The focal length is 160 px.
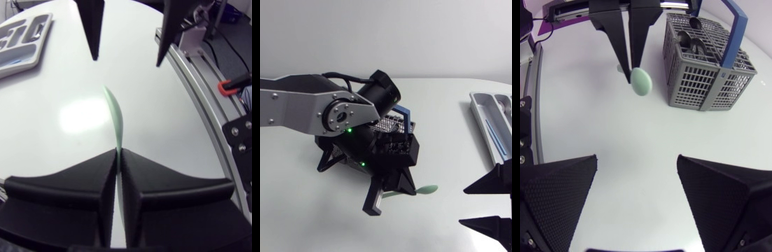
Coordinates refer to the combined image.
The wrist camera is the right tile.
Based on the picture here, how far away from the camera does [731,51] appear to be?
183mm

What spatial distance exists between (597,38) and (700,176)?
52.1 cm

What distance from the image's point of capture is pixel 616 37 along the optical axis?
13.2 centimetres

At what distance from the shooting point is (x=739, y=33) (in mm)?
157

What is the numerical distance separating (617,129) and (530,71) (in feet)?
0.930

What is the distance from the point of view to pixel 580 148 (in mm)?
256

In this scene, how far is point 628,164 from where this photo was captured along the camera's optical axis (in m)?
0.249

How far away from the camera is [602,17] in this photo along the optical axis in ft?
0.386

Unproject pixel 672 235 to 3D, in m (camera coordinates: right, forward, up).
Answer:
(0.040, 0.194, -0.163)

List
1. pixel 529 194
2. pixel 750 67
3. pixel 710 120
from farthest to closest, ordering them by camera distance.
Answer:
pixel 710 120 > pixel 750 67 > pixel 529 194

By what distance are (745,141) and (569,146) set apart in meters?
0.340

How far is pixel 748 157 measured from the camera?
0.868 ft

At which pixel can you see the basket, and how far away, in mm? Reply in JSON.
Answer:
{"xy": [708, 70], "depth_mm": 223}

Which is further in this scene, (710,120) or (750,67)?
(710,120)

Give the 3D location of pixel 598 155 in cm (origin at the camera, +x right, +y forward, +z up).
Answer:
(-7.8, 25.3, -4.9)

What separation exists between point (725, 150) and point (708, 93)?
11.2 cm

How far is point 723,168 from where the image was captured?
6.8 cm

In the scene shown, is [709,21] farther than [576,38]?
No
